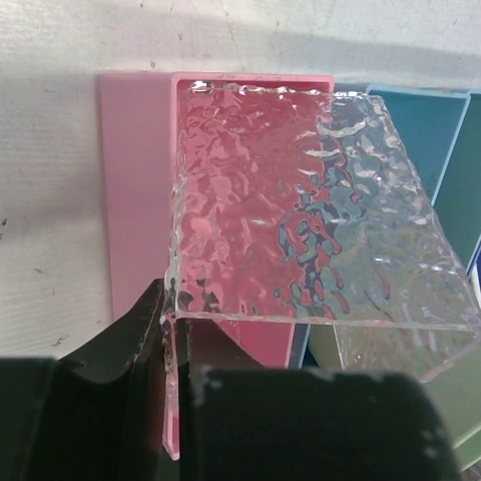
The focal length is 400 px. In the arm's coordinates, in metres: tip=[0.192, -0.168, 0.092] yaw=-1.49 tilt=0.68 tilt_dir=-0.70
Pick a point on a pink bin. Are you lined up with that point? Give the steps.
Pink bin: pixel (137, 100)
Spot straight below the gripper: (134, 249)
Gap right in the picture ≈ 0.001 m
Gap up in the picture ≈ 0.065 m
Picture right, in the arm's axes = (cos(yaw), sin(yaw)) = (cos(-1.49), sin(-1.49)) = (0.081, -0.997)
Picture up, in the arm's axes = (-sin(yaw), cos(yaw)) = (0.997, 0.081)
Move = gap right * picture right + gap up * picture up = 0.001 * (0.081, -0.997) + 0.065 * (0.997, 0.081) = (0.065, 0.004) m
Target = tip + move = (0.192, -0.168) + (0.065, 0.004) = (0.257, -0.164) m
Length of the move = sqrt(0.065^2 + 0.004^2) = 0.065 m
Lined up (within 0.02 m)? 0.065 >= 0.02, so no
